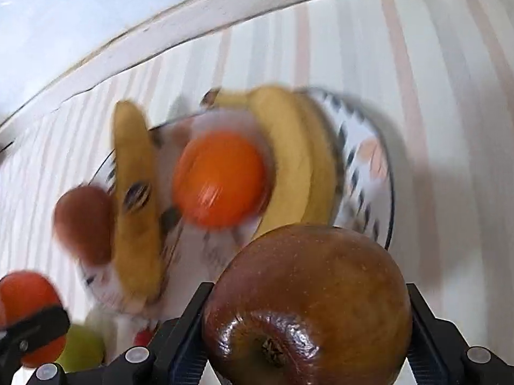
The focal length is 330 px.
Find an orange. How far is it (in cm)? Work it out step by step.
Location: (220, 174)
Opposite edges: (217, 130), (221, 228)
Apparent size = √((221 − 217)² + (228 − 130)²) = 98 px
Actual size ≈ 6.1 cm
Distance = focal length × actual size ÷ apparent size = 330 × 6.1 ÷ 98 = 20.5 cm
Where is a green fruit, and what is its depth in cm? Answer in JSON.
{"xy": [83, 349], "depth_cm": 21.9}
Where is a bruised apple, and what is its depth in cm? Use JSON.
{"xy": [307, 317], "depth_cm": 7.5}
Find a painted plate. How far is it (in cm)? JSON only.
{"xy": [196, 256], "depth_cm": 23.5}
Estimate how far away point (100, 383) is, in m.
0.063
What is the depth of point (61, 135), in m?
0.385
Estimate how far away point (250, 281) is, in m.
0.085
